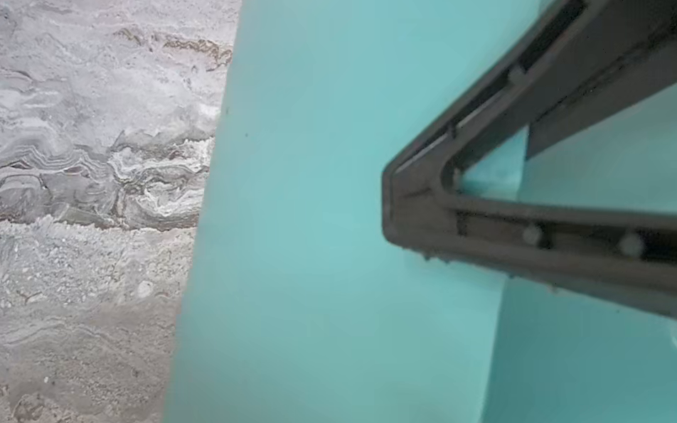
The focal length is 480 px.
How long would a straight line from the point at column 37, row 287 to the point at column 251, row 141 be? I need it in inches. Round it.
10 in

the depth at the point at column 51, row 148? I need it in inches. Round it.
15 in

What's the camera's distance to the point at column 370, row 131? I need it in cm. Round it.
13 cm

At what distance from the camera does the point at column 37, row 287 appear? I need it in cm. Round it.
35 cm

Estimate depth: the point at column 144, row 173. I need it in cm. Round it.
34 cm

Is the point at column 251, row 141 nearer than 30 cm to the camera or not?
yes

